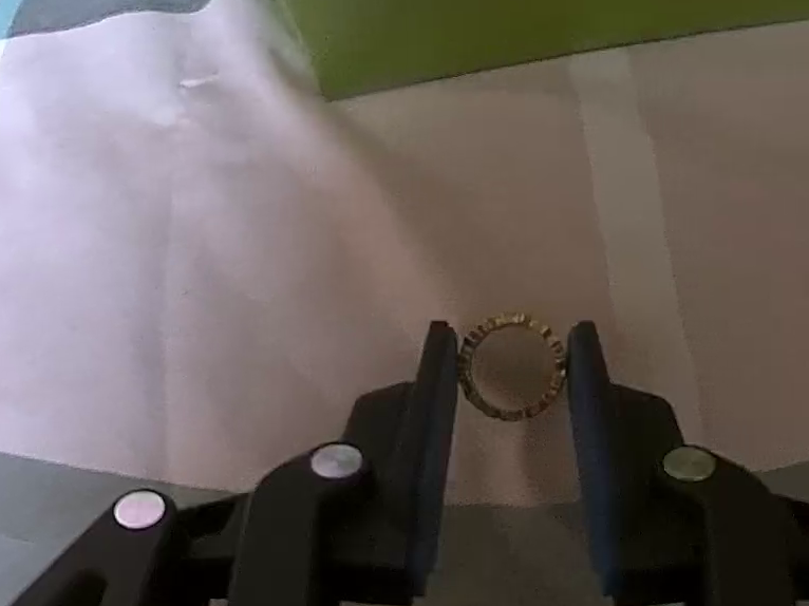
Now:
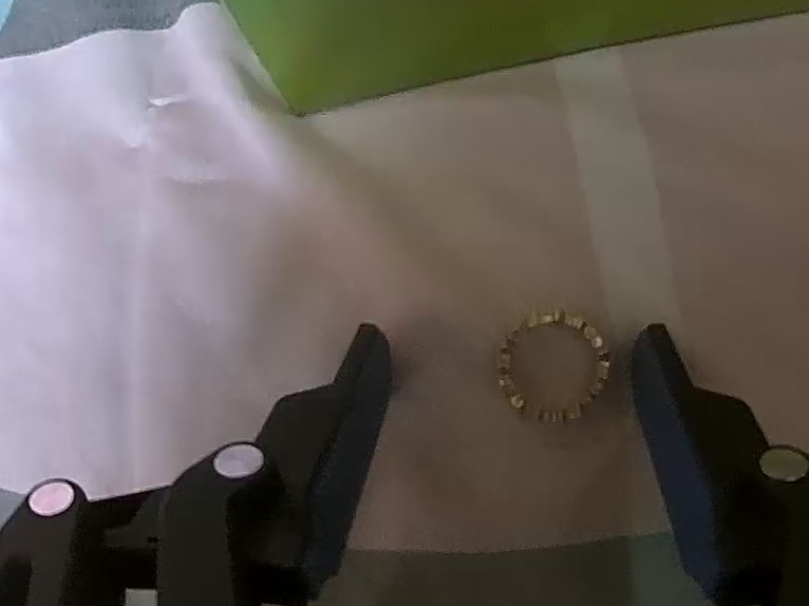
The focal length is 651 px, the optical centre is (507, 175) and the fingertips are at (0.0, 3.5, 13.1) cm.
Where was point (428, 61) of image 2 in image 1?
[455, 55]
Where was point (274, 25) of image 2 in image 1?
[322, 17]
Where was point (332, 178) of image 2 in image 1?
[364, 163]
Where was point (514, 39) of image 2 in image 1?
[536, 39]
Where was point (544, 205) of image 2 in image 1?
[558, 198]
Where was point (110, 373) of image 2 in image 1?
[146, 347]
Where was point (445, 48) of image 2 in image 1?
[473, 44]
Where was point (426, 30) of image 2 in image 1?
[459, 28]
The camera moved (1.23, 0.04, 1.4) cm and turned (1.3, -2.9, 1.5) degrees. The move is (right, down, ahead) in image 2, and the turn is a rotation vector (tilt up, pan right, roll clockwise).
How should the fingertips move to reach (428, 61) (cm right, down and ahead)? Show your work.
In image 1: (455, 55)
Lens distortion: small
Corrected for the turn = (455, 55) rotated by (-1.3, 2.9, -1.5) degrees = (485, 71)
Shift in x = 485 - 428 = 57 px
Pixels from centre = 485 - 507 = -22 px
Depth = (focal length · move right - pixels from centre · move ahead) / shift = (651 · 1.23 - (-22) · 1.4) / 57 = (800.73 - (-30.8)) / 57 = 831.53 / 57 = 14.6 cm
Right of the camera = (x - centre x) · depth / focal length = (428 - 507) · 14.6 / 651 = -1.8 cm
Down from the camera = (y - centre y) · depth / focal length = (61 - 175) · 14.6 / 651 = -2.6 cm
From the fingertips = (right, down, depth) - fingertips = (-1.8, -2.6, 14.6) - (0.0, 3.5, 13.1) = (-1.8, -6.1, 1.5) cm
Between the fingers? no
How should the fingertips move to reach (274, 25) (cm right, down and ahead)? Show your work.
In image 1: (322, 17)
Lens distortion: too large to triangulate
Depth by eye ≈ 11.8 cm
Right of the camera ≈ -4.5 cm
Down from the camera ≈ -2.9 cm
From the fingertips = (right, down, depth) - fingertips = (-4.5, -2.9, 11.8) - (0.0, 3.5, 13.1) = (-4.5, -6.4, -1.3) cm
Between the fingers? no
